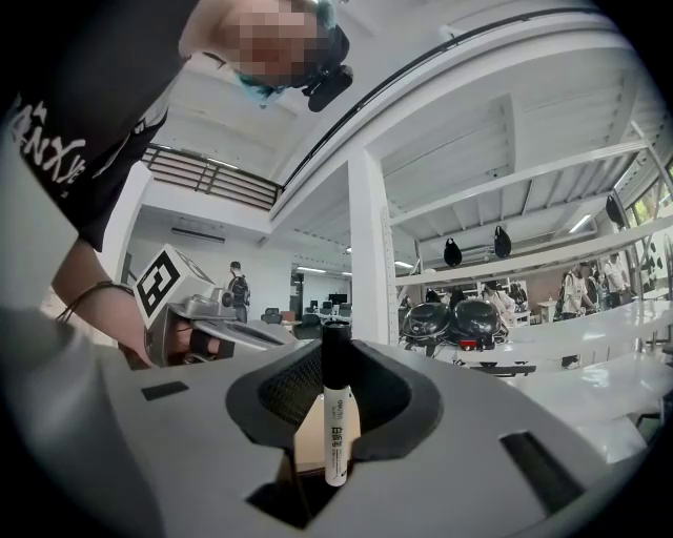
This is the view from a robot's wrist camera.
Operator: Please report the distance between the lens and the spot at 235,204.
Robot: 2.85 m
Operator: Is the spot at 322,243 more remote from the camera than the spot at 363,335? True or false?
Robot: true
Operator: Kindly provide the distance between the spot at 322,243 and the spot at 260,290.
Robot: 2.10 m
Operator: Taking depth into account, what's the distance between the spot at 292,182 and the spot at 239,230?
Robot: 1.71 m
